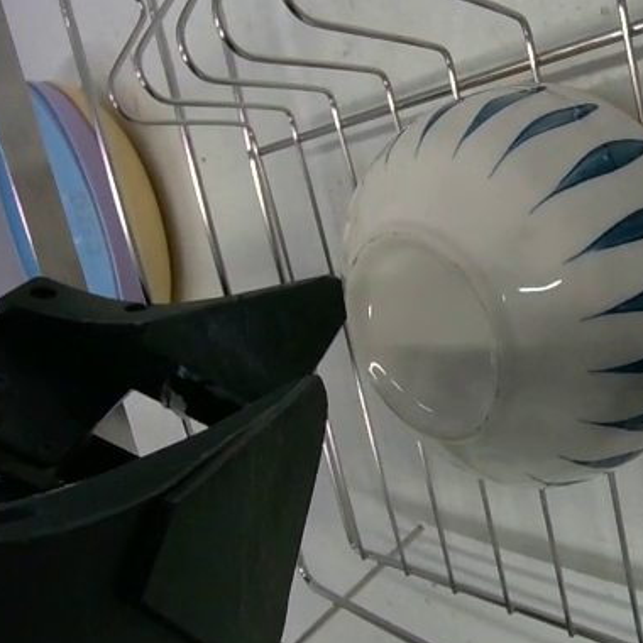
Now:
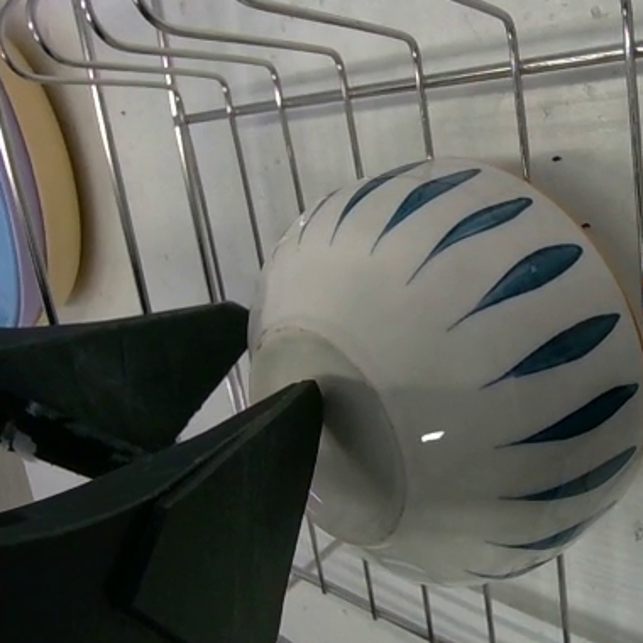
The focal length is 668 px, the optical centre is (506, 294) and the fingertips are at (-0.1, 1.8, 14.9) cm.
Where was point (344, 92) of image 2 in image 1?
[392, 105]
